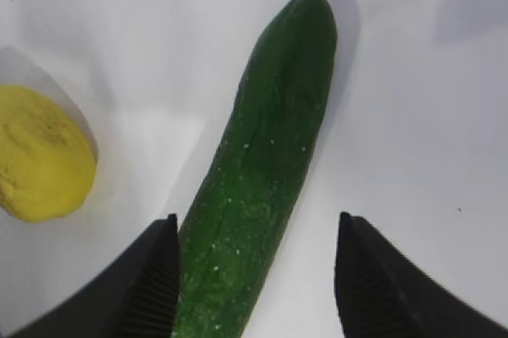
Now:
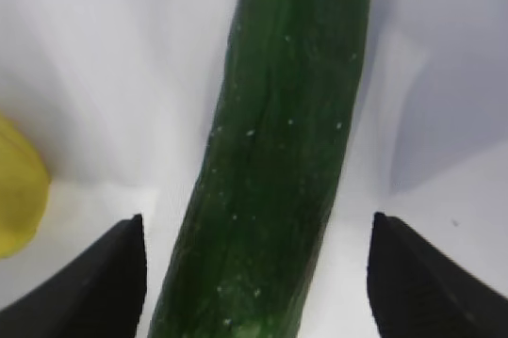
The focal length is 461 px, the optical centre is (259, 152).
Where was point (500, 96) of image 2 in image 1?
[417, 144]
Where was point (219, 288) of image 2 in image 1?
[213, 245]
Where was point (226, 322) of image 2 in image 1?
[215, 268]
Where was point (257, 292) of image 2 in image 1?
[238, 251]
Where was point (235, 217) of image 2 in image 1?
[229, 200]
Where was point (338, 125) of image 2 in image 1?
[303, 148]
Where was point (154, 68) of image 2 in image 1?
[183, 96]
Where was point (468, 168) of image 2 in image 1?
[392, 190]
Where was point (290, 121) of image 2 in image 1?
[272, 141]
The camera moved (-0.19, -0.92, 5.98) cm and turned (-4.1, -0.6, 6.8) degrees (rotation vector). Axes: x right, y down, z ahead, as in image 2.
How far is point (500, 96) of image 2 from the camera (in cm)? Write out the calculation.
In image 1: (417, 144)
Lens distortion: small
Without the rotation = (417, 144) rotated by (4.1, 0.6, -6.8) degrees = (419, 92)
Parallax in x = 419 − 500 = -81 px
Pixels from centre = 419 − 259 = 160 px
Depth = (focal length × move right − pixels from centre × move ahead) ÷ parallax = (461 × (-0.19) − 160 × 5.98) ÷ (-81) = (-87.59 − 956.8) ÷ (-81) = -1044.39 ÷ (-81) = 12.9 cm
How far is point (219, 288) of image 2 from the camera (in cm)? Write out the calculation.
In image 1: (213, 245)
Lens distortion: small
Without the rotation = (213, 245) rotated by (4.1, 0.6, -6.8) degrees = (228, 216)
Parallax in y = 216 − 288 = -72 px
Pixels from centre = 216 − 152 = 64 px
Depth = (focal length × move down − pixels from centre × move ahead) ÷ parallax = (461 × (-0.92) − 64 × 5.98) ÷ (-72) = (-424.12 − 382.72) ÷ (-72) = -806.84 ÷ (-72) = 11.2 cm
